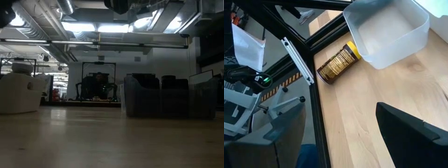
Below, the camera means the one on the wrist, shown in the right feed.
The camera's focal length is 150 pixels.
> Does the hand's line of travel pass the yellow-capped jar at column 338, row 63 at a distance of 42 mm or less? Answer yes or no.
Yes.
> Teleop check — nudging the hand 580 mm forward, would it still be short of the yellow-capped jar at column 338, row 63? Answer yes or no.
No.
